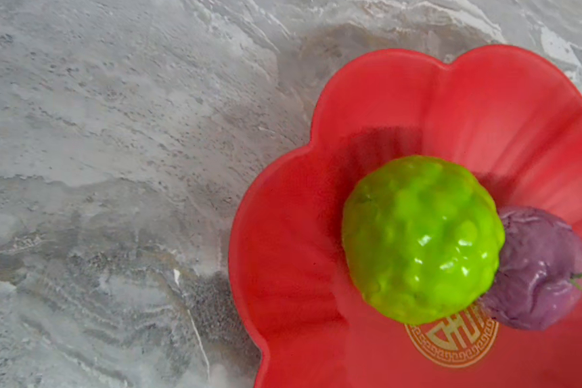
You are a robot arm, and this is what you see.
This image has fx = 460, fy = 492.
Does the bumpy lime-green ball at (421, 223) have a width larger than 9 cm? No
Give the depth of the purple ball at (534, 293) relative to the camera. 21.4 cm
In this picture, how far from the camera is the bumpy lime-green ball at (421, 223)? 18.9 cm
